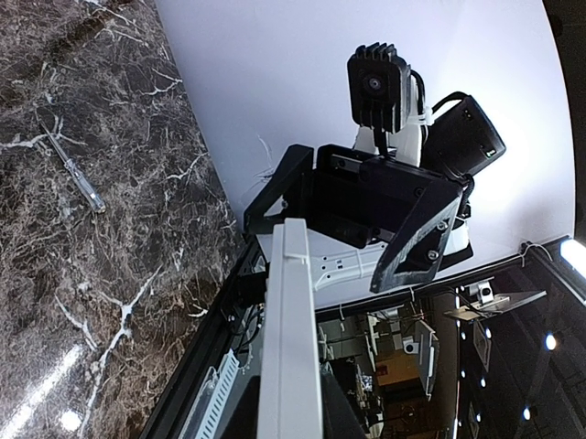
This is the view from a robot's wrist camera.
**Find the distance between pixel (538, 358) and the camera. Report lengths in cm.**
280.2 centimetres

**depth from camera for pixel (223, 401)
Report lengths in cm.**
44.7 centimetres

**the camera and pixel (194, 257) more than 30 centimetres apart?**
Yes

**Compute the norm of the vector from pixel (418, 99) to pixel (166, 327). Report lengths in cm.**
39.2 centimetres

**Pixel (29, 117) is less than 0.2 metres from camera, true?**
No

